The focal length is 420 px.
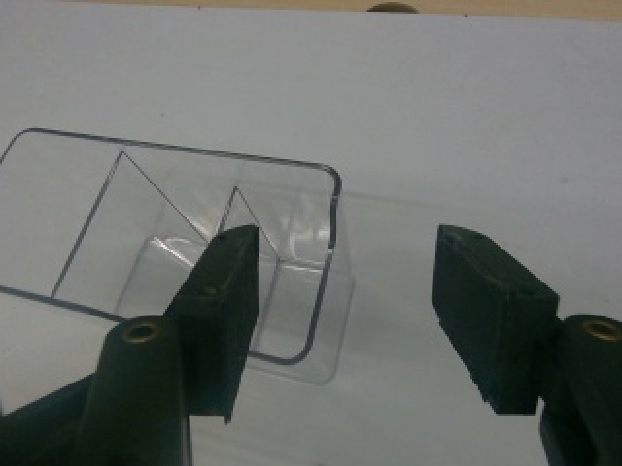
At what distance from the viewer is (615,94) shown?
0.798ft

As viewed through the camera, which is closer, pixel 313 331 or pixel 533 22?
pixel 313 331

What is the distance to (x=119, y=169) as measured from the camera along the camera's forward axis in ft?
0.897

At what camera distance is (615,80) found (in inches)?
9.71

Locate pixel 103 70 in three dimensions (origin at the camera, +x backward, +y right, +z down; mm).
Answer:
(-313, -155, -122)

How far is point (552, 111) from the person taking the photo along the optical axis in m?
0.245

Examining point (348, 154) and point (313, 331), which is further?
point (348, 154)

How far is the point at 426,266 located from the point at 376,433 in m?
0.084

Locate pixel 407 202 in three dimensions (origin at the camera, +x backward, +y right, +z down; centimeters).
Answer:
(-23.4, 5.3, -1.7)

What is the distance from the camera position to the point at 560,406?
0.220ft

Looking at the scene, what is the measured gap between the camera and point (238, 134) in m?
0.270

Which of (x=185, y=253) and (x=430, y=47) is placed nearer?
(x=185, y=253)

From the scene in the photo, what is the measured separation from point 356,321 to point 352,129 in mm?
118

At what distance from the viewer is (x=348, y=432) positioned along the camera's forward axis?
0.634ft

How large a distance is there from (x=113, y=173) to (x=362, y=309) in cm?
18.2

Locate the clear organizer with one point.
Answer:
(140,241)

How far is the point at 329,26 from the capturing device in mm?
297

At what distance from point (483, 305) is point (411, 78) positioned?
221 mm
